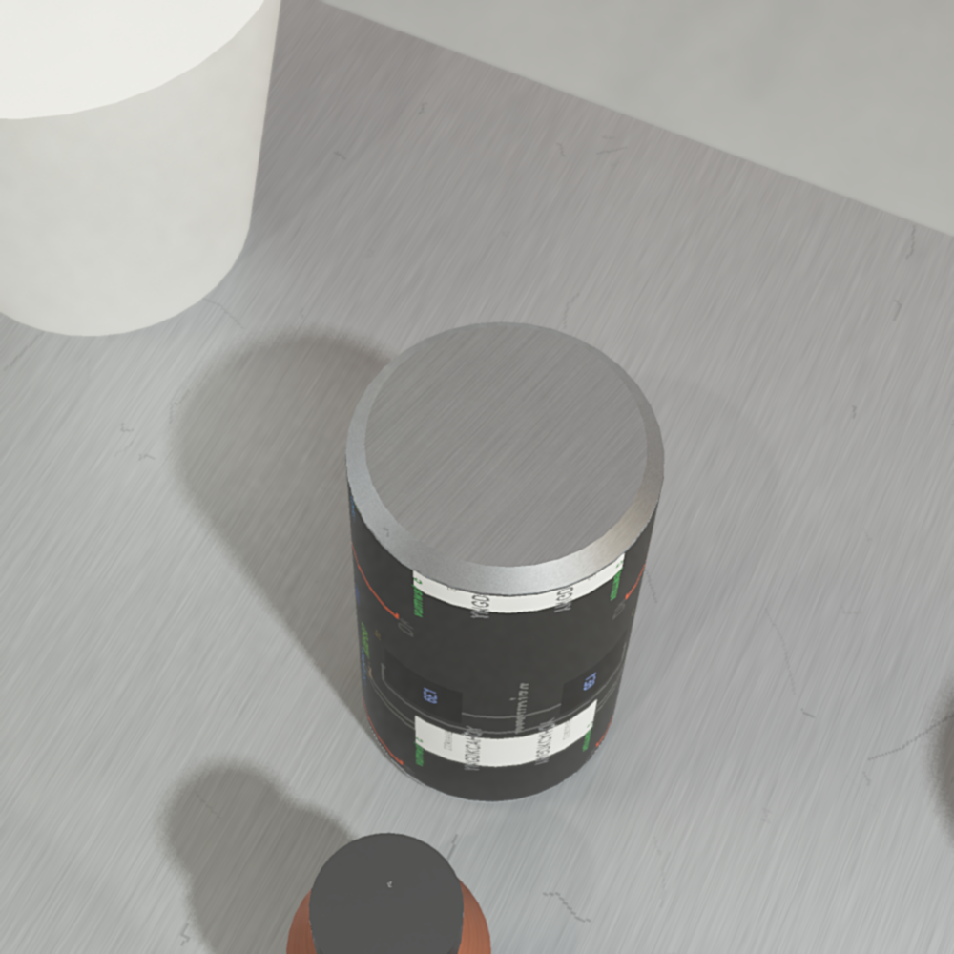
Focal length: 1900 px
Query: Would you say the spot at x=555, y=371 sits under 0.26 m away from the camera?
Result: No.
Query: In this image, which is closer: the can located at x=498, y=553 or the spot at x=178, y=486?
Result: The can located at x=498, y=553.
Query: I want to know how far the spot at x=465, y=276 is from the camera.
Result: 0.56 m.
Query: Tell me how far into the scene the spot at x=548, y=610 sits, measured from the camera.
Result: 0.38 m.
Query: Which is nearer to us in this shot, the spot at x=188, y=915 or the spot at x=436, y=319?
Result: The spot at x=188, y=915.
